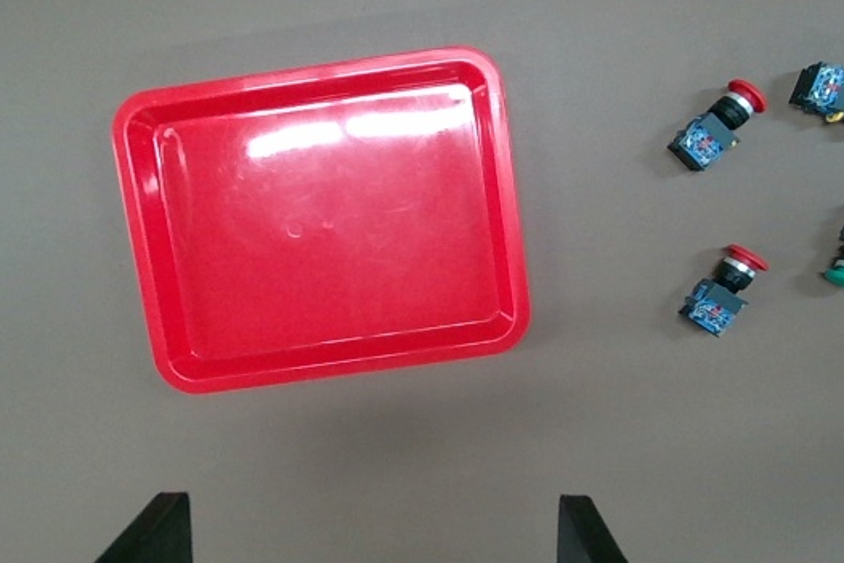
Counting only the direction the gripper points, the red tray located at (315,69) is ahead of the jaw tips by 36.7 centimetres.
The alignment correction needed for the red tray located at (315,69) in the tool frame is 7.3 centimetres to the left and 19.9 centimetres up.
